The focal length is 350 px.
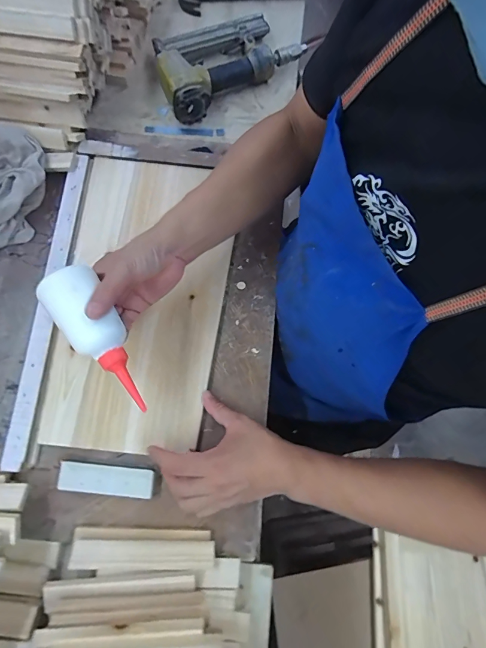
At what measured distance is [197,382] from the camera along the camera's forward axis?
465mm

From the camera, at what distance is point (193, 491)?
1.253 ft

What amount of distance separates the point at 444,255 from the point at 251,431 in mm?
277

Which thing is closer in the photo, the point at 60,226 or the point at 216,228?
the point at 216,228

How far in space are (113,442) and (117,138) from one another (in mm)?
479

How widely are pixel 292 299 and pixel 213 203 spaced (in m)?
0.15

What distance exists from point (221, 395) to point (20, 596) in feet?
1.00

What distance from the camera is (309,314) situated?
1.304 ft

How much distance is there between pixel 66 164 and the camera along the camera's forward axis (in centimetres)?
53.5

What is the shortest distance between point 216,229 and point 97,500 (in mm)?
360

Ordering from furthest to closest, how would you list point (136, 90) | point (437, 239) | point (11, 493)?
point (136, 90) → point (11, 493) → point (437, 239)

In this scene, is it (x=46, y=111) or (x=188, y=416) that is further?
(x=46, y=111)

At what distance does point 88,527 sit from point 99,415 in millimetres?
126

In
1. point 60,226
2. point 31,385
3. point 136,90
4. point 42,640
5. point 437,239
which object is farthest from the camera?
point 136,90

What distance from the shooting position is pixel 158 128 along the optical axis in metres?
0.59

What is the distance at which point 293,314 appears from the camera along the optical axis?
438mm

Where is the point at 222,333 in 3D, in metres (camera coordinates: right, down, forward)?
(-0.029, 0.014, 0.488)

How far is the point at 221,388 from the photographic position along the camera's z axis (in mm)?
465

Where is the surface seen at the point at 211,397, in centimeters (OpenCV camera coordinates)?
(-4.0, 9.4, 44.4)

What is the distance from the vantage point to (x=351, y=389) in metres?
0.41

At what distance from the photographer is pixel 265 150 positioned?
425 mm

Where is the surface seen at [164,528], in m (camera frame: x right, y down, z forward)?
(-0.094, 0.243, 0.415)

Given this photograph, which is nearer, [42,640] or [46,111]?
[42,640]
